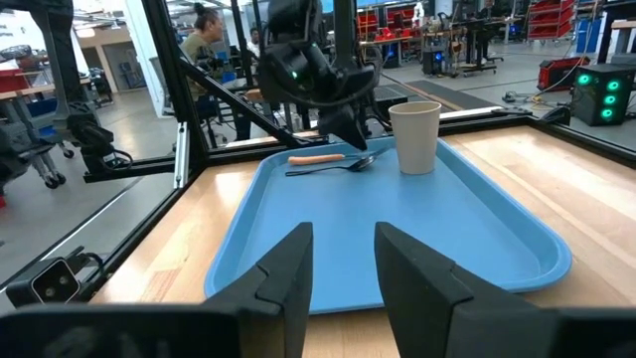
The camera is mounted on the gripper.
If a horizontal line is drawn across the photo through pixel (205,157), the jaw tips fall below it.
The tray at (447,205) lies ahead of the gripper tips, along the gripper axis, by 28.6 centimetres.
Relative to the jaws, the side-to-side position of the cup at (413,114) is 13.2 centimetres to the right.
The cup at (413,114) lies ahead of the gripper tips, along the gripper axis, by 38.3 centimetres.
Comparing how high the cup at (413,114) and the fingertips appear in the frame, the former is higher.
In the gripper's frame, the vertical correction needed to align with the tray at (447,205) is 12.8 centimetres down.
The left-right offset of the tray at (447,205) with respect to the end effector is 16.1 centimetres to the right.
